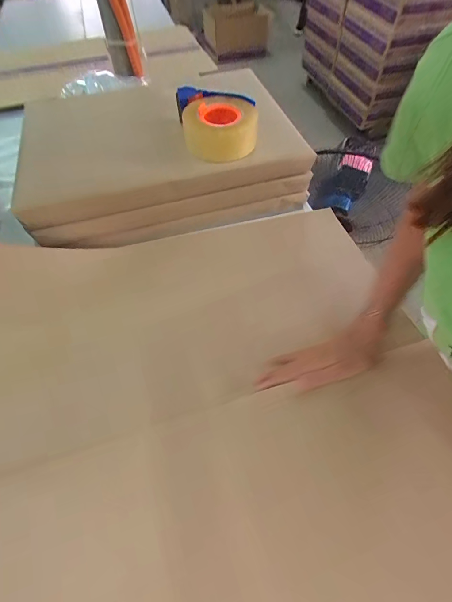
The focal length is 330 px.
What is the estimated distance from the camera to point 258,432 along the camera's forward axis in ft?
1.63

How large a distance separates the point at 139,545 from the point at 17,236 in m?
0.61

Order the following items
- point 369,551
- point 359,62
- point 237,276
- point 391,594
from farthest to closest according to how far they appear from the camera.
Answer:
point 359,62, point 237,276, point 369,551, point 391,594

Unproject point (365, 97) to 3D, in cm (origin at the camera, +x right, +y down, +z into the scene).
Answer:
(71.0, -103.7, 167.5)

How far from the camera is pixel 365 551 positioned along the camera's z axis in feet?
1.27

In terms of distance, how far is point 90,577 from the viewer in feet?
1.27

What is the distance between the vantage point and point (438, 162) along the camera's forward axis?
20.9 cm

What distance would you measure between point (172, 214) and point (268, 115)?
338mm

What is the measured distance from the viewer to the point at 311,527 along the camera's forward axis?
0.42 m

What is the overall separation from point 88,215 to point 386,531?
61.0cm

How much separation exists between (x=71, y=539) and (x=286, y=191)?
24.59 inches

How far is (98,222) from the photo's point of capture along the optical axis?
0.56 meters

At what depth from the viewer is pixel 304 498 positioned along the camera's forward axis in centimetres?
44.3

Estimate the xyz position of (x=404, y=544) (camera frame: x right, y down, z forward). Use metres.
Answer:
(0.204, 0.279, 0.376)

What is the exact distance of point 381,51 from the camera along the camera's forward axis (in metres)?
1.53

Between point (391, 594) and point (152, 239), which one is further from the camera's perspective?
point (152, 239)

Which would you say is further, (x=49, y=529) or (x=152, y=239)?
(x=152, y=239)

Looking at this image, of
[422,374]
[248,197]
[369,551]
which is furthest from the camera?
[248,197]

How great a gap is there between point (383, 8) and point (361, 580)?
2.03 metres

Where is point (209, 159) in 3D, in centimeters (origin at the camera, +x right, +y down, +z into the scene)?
(-2.7, -23.7, 55.1)

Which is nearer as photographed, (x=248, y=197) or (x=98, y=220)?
(x=98, y=220)

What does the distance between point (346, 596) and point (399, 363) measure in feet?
0.93

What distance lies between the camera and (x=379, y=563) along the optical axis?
37.3 cm
